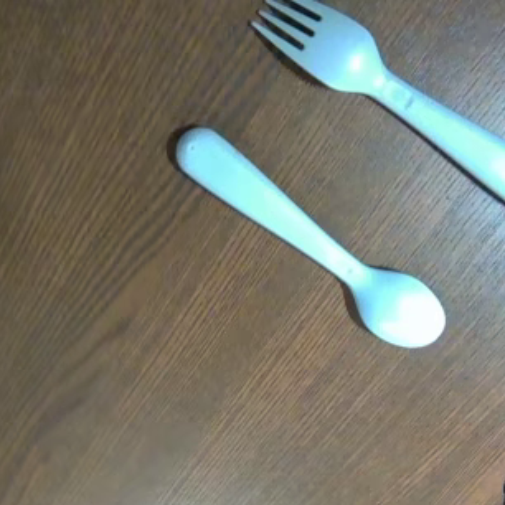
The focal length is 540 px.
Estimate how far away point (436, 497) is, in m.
0.309
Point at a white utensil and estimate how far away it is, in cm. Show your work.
Pixel: (401, 312)
Opposite edges: (177, 147), (436, 336)
Apparent size = √((436 - 177)² + (336 - 147)²) = 321 px
True size ≈ 15.5 cm
Depth = focal length × true size / apparent size = 540 × 15.5 / 321 = 26.1 cm
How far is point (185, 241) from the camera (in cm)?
25.7
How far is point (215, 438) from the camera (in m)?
0.295
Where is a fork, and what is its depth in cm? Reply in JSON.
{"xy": [332, 48], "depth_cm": 21.8}
